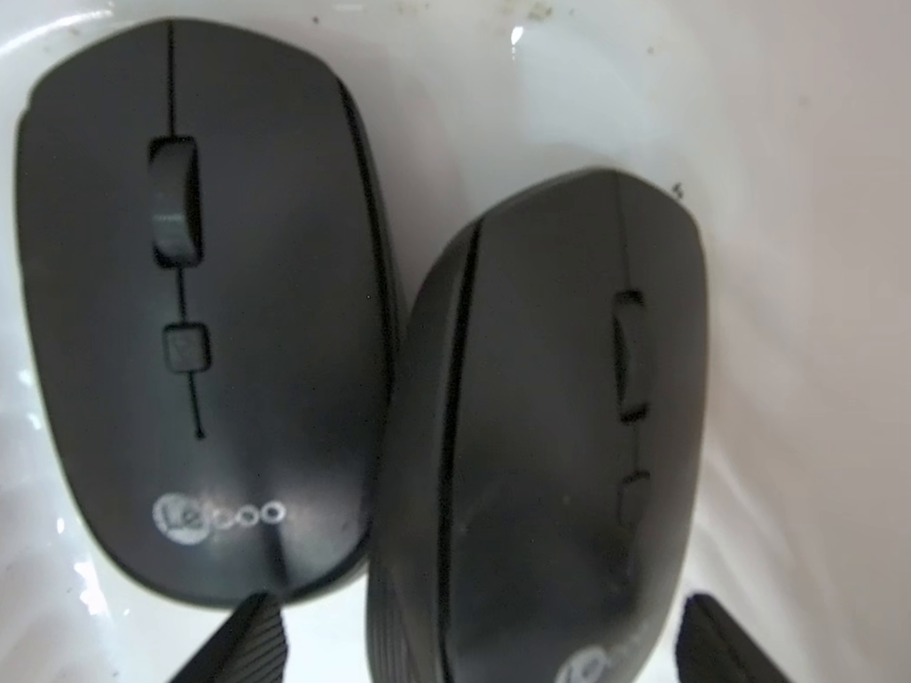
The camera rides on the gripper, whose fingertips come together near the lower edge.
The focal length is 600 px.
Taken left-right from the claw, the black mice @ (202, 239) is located 4 centimetres left.
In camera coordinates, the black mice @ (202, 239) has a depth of 8 centimetres.
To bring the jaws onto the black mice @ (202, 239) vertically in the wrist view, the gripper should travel 6 centimetres up.
